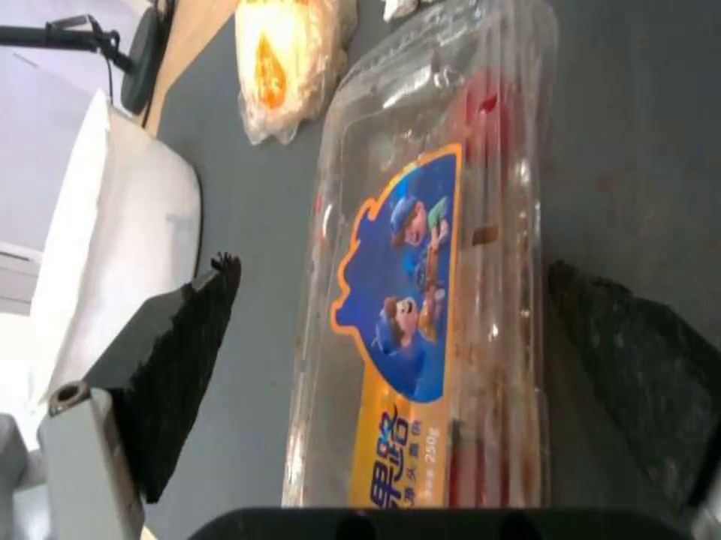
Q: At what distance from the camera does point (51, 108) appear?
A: Maybe 91.6 centimetres.
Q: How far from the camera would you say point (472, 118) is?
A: Depth: 12.9 centimetres.
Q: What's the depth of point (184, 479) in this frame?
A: It's 28.9 centimetres away.
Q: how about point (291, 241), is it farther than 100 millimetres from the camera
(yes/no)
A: Yes.
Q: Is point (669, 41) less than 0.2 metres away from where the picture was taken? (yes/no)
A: Yes.
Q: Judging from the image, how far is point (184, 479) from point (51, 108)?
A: approx 99.4 centimetres
